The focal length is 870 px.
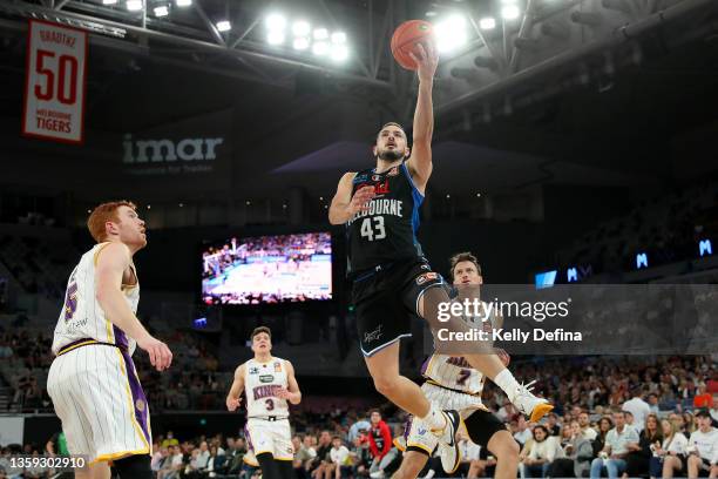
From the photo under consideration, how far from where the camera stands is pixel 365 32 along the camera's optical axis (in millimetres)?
25312

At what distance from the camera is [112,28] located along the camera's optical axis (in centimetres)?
2056

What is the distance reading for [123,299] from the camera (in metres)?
4.72

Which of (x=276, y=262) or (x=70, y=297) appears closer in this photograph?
(x=70, y=297)

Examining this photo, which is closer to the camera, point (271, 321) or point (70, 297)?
point (70, 297)

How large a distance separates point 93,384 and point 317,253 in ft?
86.1

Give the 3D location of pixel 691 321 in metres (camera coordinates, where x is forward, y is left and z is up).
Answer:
(21.08, -8.07, -1.98)

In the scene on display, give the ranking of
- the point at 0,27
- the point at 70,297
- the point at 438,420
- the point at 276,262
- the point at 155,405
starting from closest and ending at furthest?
the point at 70,297, the point at 438,420, the point at 0,27, the point at 155,405, the point at 276,262

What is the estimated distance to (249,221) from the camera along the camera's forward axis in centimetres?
3469

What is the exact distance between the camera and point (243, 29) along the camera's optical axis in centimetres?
2302

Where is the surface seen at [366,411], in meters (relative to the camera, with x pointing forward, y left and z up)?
(27.80, -0.24, -5.50)

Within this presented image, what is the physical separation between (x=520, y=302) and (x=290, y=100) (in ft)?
72.1

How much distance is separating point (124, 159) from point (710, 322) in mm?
22810

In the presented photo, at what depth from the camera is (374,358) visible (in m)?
6.21

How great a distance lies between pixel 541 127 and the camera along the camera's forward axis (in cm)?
2842

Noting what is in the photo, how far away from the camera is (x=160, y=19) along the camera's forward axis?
71.2 ft

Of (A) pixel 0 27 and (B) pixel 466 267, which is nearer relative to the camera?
(B) pixel 466 267

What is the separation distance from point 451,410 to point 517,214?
26.7 m

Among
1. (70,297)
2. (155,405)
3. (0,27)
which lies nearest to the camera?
(70,297)

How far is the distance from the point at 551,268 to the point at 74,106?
60.2 ft

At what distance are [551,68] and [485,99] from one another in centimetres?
261

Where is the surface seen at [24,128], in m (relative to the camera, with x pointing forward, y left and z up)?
(18.72, 7.22, 2.39)

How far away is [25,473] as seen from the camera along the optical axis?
55.6ft
